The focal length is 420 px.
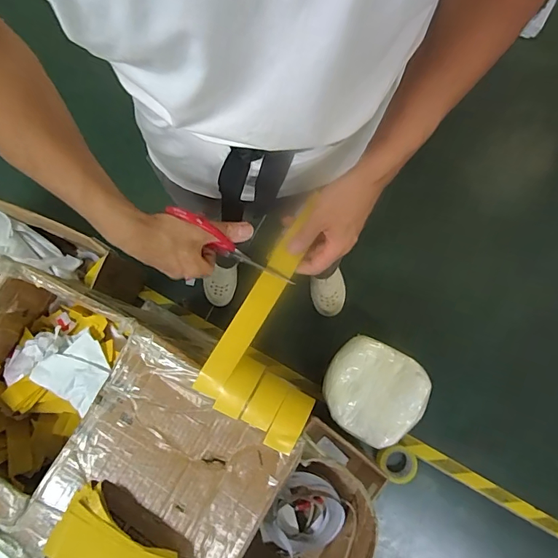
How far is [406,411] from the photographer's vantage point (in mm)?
1164

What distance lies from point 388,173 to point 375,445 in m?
0.888

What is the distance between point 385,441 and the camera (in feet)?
3.807

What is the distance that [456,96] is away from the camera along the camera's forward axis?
17.69 inches

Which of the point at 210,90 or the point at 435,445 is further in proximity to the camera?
the point at 435,445

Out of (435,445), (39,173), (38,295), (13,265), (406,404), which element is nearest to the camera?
(39,173)

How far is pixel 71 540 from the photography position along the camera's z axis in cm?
46.0

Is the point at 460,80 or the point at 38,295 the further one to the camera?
the point at 38,295

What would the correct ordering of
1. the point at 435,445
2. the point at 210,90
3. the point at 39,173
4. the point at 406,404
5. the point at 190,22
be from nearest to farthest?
the point at 190,22 → the point at 210,90 → the point at 39,173 → the point at 406,404 → the point at 435,445

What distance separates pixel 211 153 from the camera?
1.575 ft

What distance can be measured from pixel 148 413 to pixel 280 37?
1.465 ft

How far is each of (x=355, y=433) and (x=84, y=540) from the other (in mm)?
830

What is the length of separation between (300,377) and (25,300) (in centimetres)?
88.7

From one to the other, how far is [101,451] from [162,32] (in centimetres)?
47.6

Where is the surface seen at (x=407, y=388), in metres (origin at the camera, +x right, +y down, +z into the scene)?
(0.346, 0.300, 1.175)

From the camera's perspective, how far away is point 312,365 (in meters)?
1.361

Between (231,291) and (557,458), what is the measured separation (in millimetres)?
1182

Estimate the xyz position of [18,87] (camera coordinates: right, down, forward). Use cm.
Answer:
(-23.9, -17.5, 37.8)

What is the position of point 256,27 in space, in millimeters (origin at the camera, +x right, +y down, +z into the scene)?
(-15, -152, 262)

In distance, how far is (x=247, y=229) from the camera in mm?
513

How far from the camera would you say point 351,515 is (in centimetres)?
61.8

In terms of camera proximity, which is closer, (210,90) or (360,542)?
(210,90)

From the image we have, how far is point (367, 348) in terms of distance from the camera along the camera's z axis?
1200 mm
